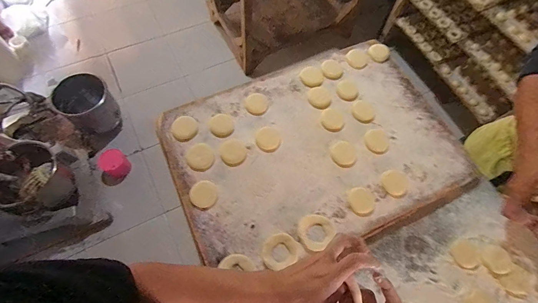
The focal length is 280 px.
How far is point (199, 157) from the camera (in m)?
0.600
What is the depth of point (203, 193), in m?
0.561
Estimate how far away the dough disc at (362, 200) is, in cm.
57.5
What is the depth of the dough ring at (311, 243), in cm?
54.5
